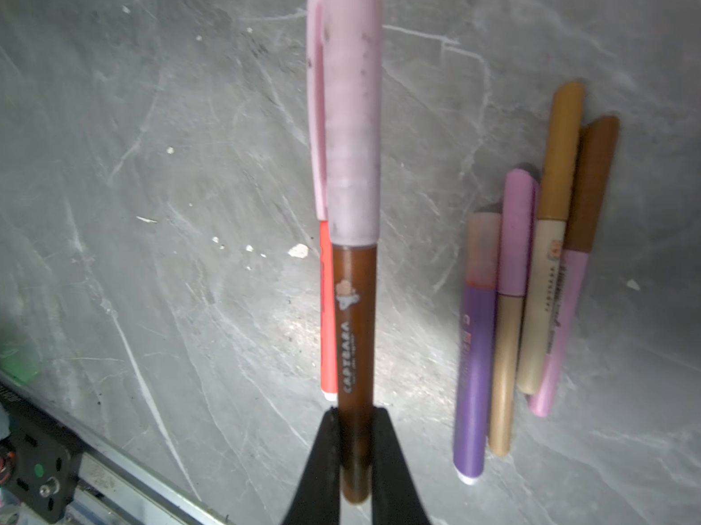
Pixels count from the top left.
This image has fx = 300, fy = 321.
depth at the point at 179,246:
21.8 cm
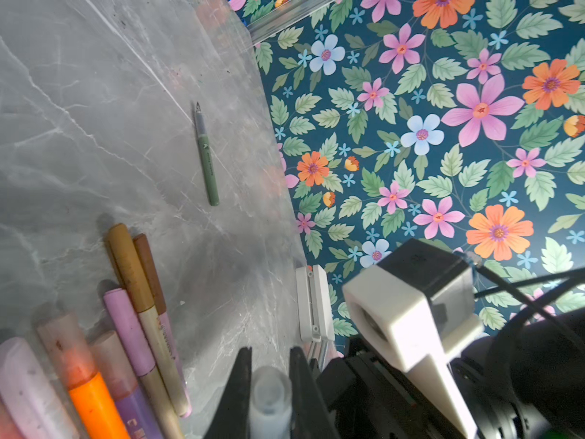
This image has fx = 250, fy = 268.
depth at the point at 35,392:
10.3 cm
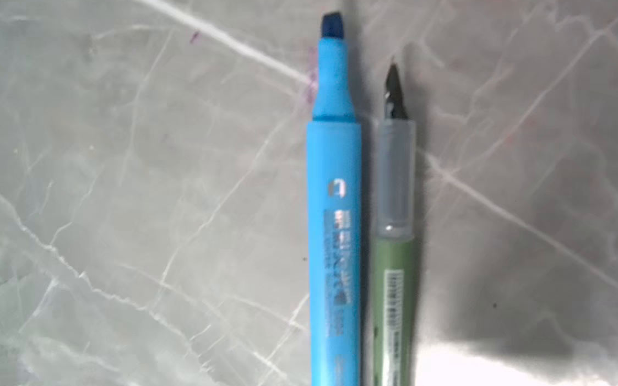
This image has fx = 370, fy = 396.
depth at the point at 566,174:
8.3 cm
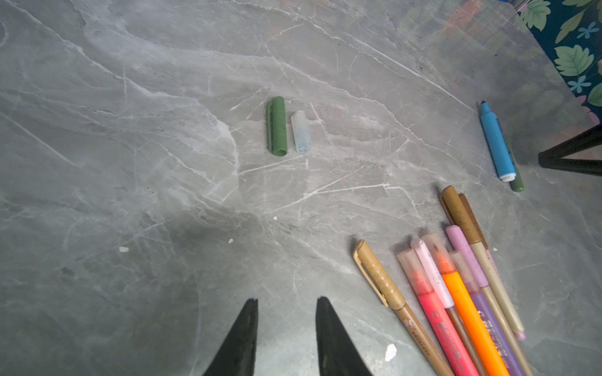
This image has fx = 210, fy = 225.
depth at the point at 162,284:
14.3 cm
